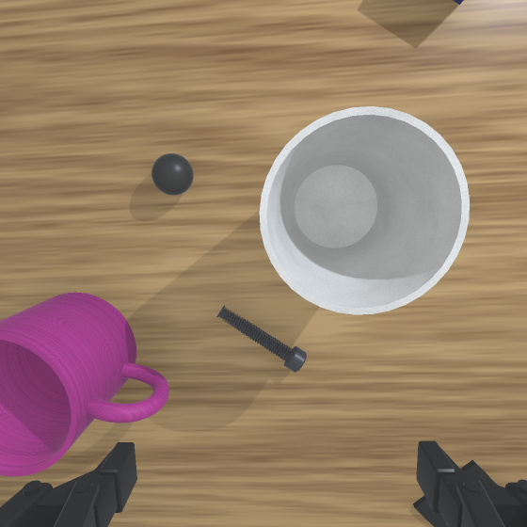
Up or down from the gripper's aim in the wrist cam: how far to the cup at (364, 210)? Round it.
Up by 0.08 m
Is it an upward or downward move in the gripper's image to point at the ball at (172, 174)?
Up
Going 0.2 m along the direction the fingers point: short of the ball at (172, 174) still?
No
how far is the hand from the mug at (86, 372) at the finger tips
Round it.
0.13 m
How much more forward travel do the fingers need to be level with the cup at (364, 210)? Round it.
0.12 m
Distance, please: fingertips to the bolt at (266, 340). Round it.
0.12 m
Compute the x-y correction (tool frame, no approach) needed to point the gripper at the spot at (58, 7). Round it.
Left by 0.13 m, then up by 0.21 m
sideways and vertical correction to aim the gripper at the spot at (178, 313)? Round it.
Left by 0.07 m, then up by 0.01 m
